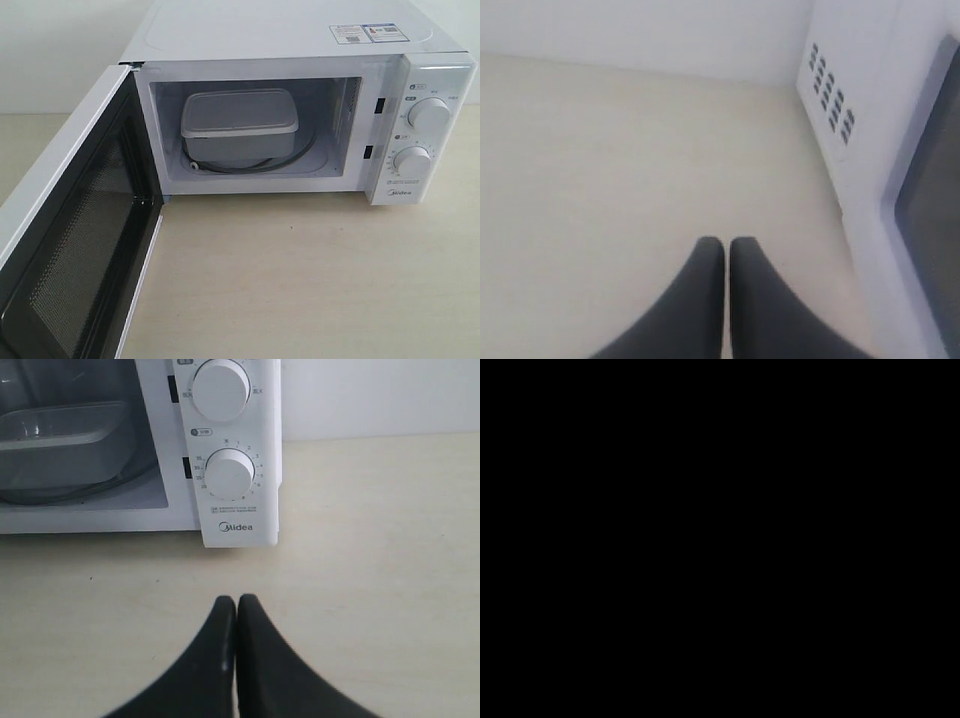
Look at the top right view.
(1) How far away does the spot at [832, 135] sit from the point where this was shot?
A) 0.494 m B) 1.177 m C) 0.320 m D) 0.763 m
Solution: A
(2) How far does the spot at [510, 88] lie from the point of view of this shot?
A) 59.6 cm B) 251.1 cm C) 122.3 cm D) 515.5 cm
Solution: A
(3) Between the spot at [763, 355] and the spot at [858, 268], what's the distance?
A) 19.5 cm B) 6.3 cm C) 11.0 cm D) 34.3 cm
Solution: D
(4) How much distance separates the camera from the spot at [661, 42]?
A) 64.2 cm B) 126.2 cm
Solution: A
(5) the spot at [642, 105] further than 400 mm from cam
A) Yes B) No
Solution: A
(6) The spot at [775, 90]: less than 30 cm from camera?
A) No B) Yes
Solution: A
